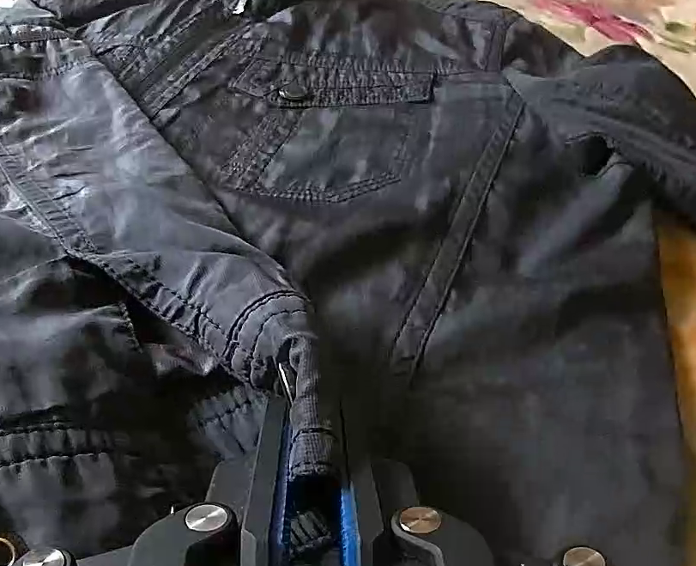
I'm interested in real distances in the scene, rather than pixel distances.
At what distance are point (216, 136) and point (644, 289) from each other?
19.4 centimetres

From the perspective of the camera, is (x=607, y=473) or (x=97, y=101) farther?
(x=97, y=101)

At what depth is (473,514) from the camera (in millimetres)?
125

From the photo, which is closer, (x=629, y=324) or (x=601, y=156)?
(x=629, y=324)

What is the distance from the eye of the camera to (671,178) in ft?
0.671

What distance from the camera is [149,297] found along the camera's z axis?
0.527 ft

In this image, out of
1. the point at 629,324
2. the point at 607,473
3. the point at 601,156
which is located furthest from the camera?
the point at 601,156

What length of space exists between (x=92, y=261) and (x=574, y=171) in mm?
199

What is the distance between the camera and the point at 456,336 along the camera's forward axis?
0.167 meters

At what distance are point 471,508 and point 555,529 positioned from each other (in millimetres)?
25

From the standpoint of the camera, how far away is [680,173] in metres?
0.203

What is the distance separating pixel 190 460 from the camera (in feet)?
0.457

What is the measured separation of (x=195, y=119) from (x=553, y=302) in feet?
0.589

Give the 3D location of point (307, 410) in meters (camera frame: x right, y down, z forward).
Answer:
(-0.008, 0.027, 0.112)

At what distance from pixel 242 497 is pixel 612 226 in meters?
0.184

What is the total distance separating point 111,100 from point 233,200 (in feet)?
0.338

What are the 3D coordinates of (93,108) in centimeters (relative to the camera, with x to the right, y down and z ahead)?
(-12.8, -8.9, 23.9)

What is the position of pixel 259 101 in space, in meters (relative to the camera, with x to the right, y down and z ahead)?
(-0.043, -0.090, 0.251)

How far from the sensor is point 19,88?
0.832ft

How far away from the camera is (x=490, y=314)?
173 millimetres

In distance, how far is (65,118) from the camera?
0.237 m

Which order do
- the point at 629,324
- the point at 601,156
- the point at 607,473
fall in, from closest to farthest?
the point at 607,473 < the point at 629,324 < the point at 601,156

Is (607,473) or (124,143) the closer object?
(607,473)
